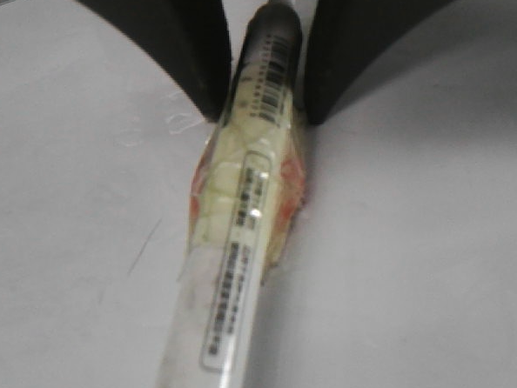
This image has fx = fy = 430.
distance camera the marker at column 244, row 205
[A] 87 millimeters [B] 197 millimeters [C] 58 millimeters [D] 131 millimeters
A
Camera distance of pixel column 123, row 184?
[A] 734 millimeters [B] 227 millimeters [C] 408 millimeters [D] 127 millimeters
D
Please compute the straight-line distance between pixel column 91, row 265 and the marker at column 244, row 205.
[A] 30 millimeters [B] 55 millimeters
B
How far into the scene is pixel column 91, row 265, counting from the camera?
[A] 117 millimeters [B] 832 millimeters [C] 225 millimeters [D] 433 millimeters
A
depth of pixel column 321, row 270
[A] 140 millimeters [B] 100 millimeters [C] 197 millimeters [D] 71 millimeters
B
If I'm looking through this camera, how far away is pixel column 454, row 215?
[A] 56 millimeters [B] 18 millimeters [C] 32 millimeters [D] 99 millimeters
D
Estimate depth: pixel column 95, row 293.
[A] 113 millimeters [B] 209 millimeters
A
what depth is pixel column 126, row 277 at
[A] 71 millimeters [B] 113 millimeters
B
